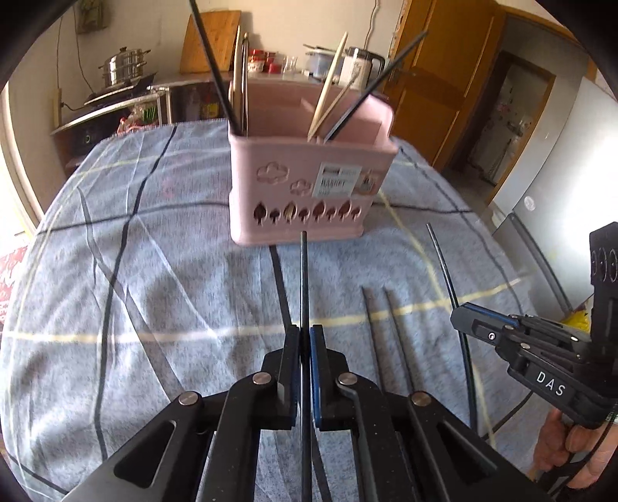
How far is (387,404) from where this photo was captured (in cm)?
6.6

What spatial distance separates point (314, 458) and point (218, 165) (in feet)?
1.17

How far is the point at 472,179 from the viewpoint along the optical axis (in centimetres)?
256.4

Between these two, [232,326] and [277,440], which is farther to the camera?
[232,326]

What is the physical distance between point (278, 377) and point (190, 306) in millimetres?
129

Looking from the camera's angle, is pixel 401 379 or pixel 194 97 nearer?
pixel 401 379

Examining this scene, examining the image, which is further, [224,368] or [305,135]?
[305,135]

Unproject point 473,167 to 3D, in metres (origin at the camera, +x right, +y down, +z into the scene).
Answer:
(2.420, -1.495, 2.554)

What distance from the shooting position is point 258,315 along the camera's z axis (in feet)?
0.61

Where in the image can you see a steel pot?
(121, 69)

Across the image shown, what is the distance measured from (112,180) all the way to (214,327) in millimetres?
305

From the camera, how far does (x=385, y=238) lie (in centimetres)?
26.6

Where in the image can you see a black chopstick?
(303, 278)

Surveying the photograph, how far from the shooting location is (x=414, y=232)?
28.5cm

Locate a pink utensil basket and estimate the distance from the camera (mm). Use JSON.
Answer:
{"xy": [309, 192], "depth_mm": 202}

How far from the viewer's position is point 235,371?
6.13 inches

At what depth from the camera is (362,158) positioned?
0.595 ft

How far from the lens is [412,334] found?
198mm

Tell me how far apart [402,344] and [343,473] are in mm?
121

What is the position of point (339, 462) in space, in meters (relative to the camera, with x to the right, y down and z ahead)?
(0.024, 0.137, 0.128)
